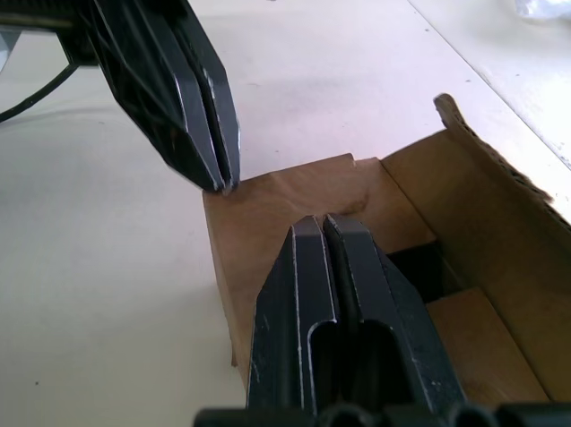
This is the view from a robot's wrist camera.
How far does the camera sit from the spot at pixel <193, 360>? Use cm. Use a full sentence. The camera is separated from the spot at pixel <193, 360> by 14.1 cm.
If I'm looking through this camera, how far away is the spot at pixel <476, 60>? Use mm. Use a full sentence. The distance from the camera to the spot at pixel <476, 60> is 299 mm.
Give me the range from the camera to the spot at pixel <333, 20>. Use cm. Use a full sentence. The z-distance from the camera to the spot at pixel <333, 20> is 33.3 cm.
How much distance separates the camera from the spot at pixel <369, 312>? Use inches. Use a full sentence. Looking through the camera, the spot at pixel <369, 312> is about 2.5 in away.
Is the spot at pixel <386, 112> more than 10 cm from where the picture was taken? yes
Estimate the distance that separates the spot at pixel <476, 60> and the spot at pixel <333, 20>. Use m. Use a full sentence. The direct distance between the spot at pixel <476, 60> and the spot at pixel <333, 20> works out to 0.134 m.
